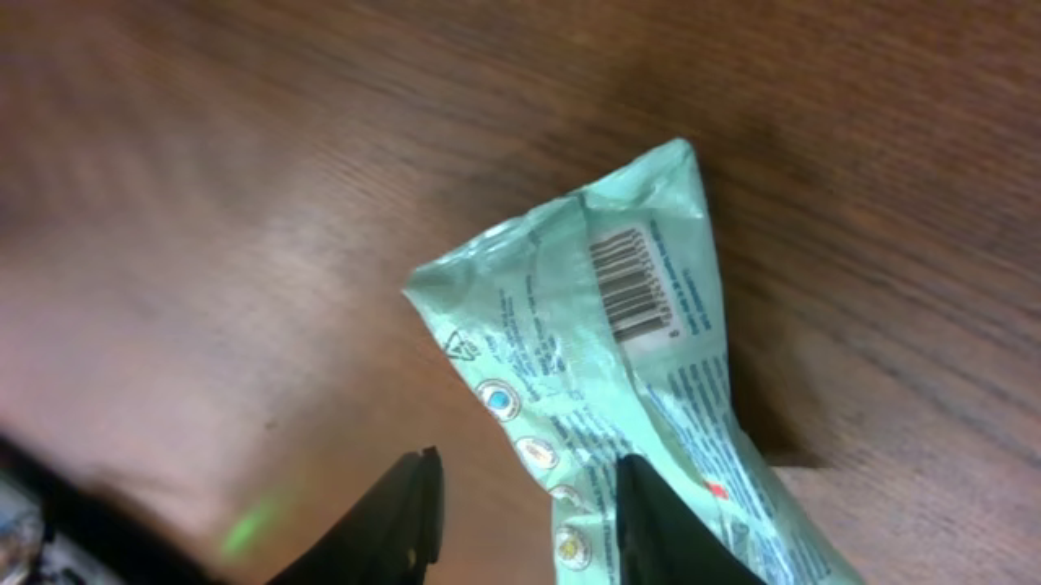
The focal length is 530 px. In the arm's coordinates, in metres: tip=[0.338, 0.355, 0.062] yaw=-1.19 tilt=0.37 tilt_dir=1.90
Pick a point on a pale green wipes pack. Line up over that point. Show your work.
Pale green wipes pack: pixel (570, 306)
Going straight down, the gripper lands at: (602, 324)
Offset right in the image ~ 0.000 m
Offset up in the image ~ 0.022 m
Image right, in the arm's axes = (cos(yaw), sin(yaw)) = (cos(-1.19), sin(-1.19)) = (0.372, -0.928)
Image up, in the arm's axes = (-sin(yaw), cos(yaw)) = (0.928, 0.372)
Move = offset right * image right + offset up * image up = 0.000 * (0.372, -0.928) + 0.022 * (0.928, 0.372) = (0.020, 0.008) m
New position = tip + move = (0.338, 0.355) + (0.020, 0.008) = (0.358, 0.363) m
Length of the move = sqrt(0.020**2 + 0.008**2) = 0.022 m
Lined up already (within 0.02 m)? 0.022 >= 0.02, so no
